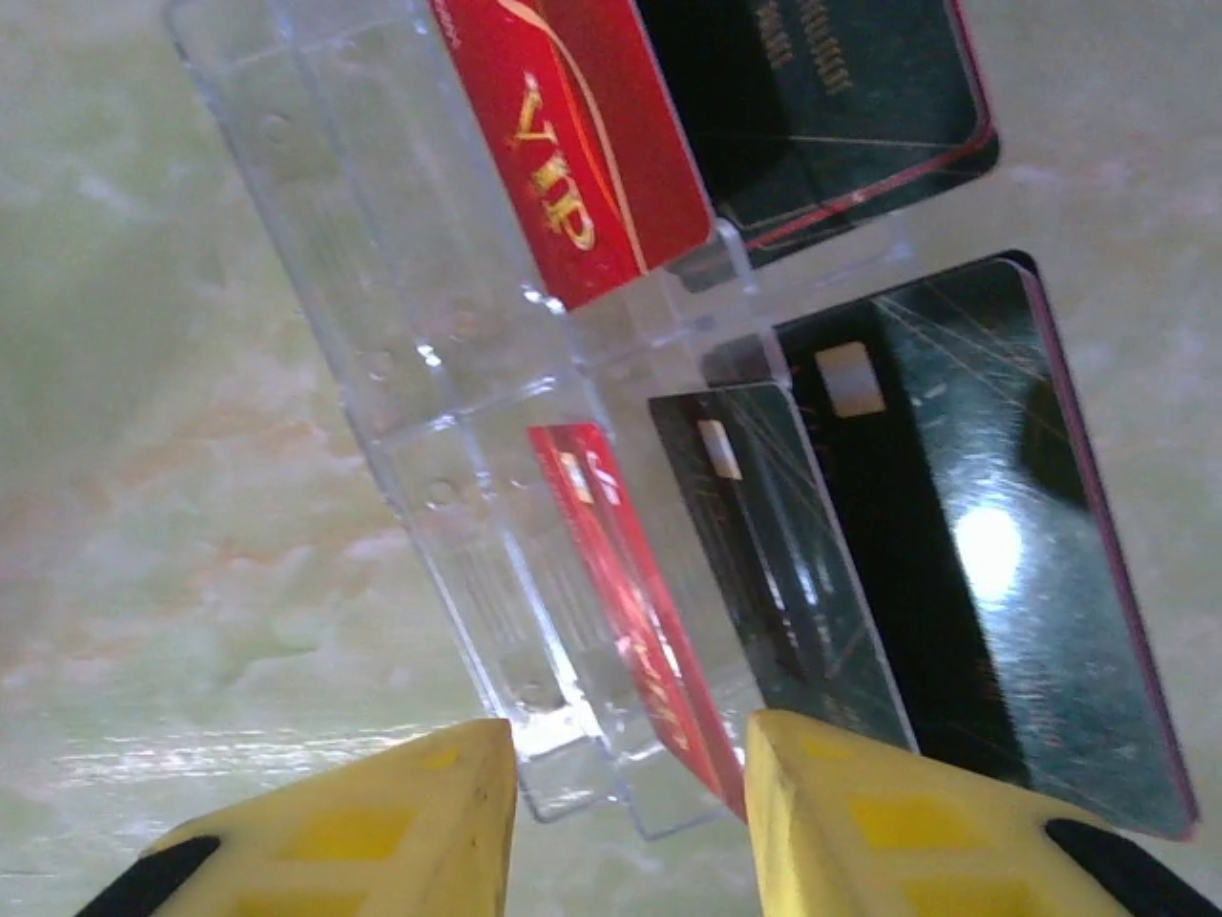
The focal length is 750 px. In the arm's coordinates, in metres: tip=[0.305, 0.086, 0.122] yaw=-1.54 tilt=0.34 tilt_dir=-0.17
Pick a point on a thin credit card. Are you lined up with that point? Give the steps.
Thin credit card: at (753, 491)
Going straight down, the gripper lands at: (598, 551)
Error right in the picture ≈ 0.024 m
Error up in the picture ≈ 0.027 m
Picture right, in the arm's axes = (cos(yaw), sin(yaw)) = (cos(-1.54), sin(-1.54)) = (0.031, -1.000)
Picture up, in the arm's axes = (-sin(yaw), cos(yaw)) = (1.000, 0.031)
Move = error right * picture right + error up * picture up = 0.024 * (0.031, -1.000) + 0.027 * (1.000, 0.031) = (0.028, -0.023) m
Goal = tip + move = (0.305, 0.086) + (0.028, -0.023) = (0.333, 0.063) m
Distance to move = sqrt(0.028^2 + (-0.023)^2) = 0.036 m
Lined up (within 0.02 m)? 0.036 >= 0.02, so no
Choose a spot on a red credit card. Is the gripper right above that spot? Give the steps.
Red credit card: at (562, 81)
Going straight down, the gripper lands at: (598, 551)
Error right in the picture ≈ -0.006 m
Error up in the picture ≈ 0.094 m
Picture right, in the arm's axes = (cos(yaw), sin(yaw)) = (cos(-1.54), sin(-1.54)) = (0.031, -1.000)
Picture up, in the arm's axes = (-sin(yaw), cos(yaw)) = (1.000, 0.031)
Move = error right * picture right + error up * picture up = -0.006 * (0.031, -1.000) + 0.094 * (1.000, 0.031) = (0.094, 0.009) m
Goal = tip + move = (0.305, 0.086) + (0.094, 0.009) = (0.399, 0.095) m
Distance to move = sqrt(0.094^2 + 0.009^2) = 0.094 m
Lined up (within 0.02 m)? 0.094 >= 0.02, so no
